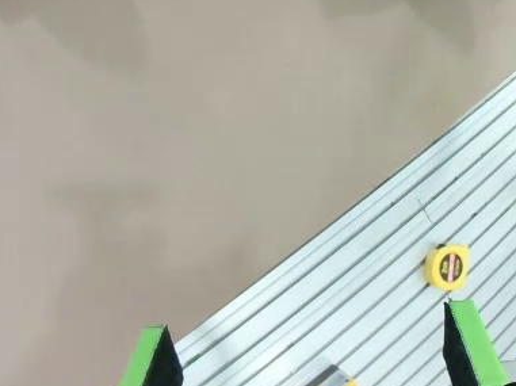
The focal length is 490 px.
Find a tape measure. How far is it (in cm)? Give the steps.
Pixel: (446, 263)
Edge pixels: (446, 245), (446, 290)
Span in pixels = 290 - 245 = 45 px
Real span ~ 5.9 cm
Depth = focal length * real span / span in pixels = 490 * 5.9 / 45 = 64.2 cm
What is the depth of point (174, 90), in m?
0.392
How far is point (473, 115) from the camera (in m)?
0.667
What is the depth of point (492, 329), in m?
0.677
